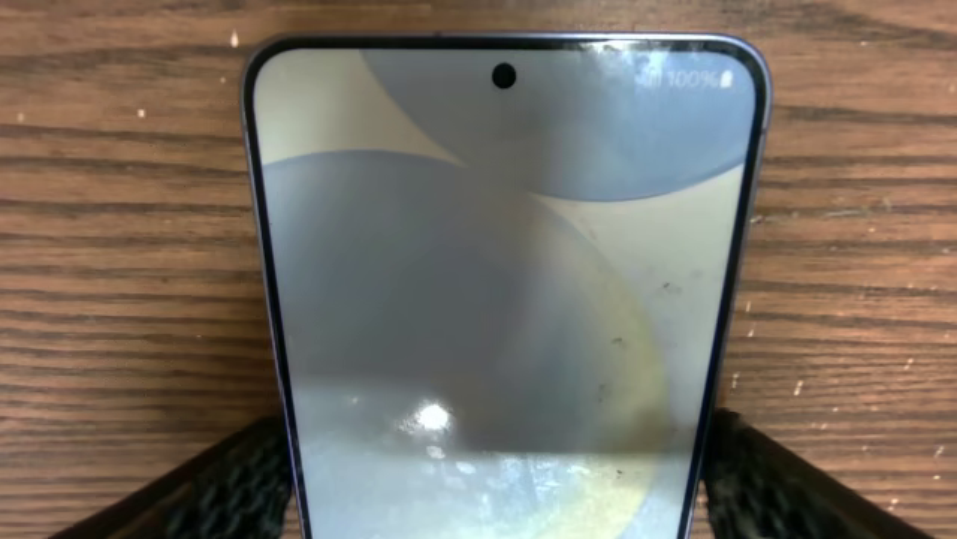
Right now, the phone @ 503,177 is 0.053 meters from the gripper tips.
